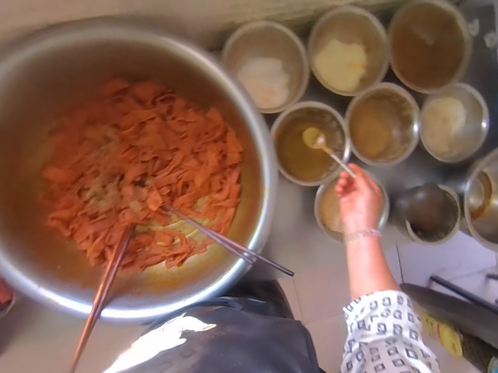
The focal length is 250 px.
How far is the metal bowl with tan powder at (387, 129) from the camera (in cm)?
65.4
